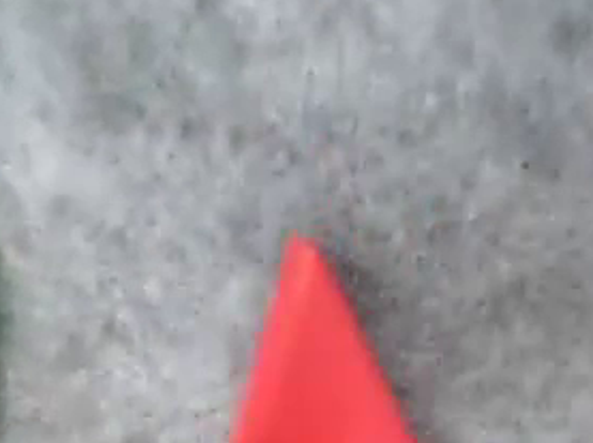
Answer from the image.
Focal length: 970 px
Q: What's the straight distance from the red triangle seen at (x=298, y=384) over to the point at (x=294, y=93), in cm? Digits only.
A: 3.8
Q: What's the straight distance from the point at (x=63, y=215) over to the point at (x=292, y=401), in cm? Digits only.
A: 3.9
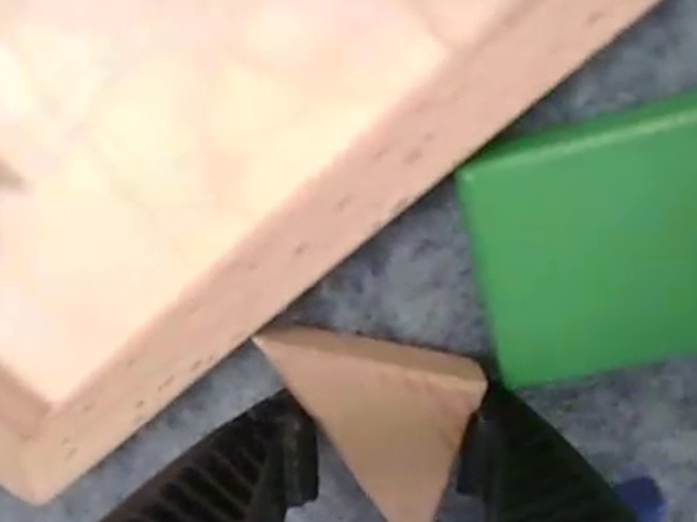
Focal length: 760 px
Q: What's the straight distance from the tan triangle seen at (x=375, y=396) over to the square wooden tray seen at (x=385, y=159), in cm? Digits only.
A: 3.6
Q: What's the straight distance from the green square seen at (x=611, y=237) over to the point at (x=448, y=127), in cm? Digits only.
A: 2.7
